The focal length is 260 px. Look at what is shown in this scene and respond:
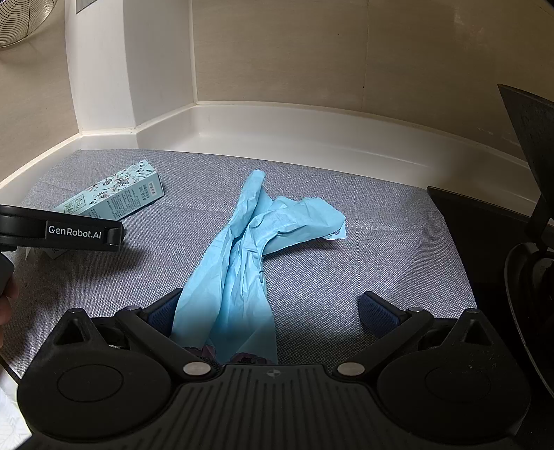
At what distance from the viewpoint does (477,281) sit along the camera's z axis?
6.33 inches

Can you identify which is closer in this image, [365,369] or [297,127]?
[365,369]

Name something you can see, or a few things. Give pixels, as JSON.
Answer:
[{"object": "fan grille", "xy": [18, 18]}, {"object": "crumpled light-blue plastic bag", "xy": [249, 249]}]

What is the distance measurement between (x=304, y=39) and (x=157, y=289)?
0.36m

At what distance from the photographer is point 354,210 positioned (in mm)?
221

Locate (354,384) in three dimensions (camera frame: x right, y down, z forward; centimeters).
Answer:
(1.8, 3.6, 5.1)

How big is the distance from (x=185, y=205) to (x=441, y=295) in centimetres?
20.8

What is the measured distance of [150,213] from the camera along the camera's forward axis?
0.21m

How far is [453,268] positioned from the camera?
0.15 meters

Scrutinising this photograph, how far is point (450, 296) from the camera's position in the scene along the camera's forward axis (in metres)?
0.13

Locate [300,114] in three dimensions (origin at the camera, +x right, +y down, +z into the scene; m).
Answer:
(0.034, -0.165, 0.369)

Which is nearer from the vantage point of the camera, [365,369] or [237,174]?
[365,369]

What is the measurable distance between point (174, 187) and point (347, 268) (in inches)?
6.96

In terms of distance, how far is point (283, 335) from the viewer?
0.13m

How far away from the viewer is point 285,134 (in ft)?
1.28

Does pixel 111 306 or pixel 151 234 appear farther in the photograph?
pixel 151 234

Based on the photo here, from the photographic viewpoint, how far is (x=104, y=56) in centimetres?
24.3

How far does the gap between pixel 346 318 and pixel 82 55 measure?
0.45 m
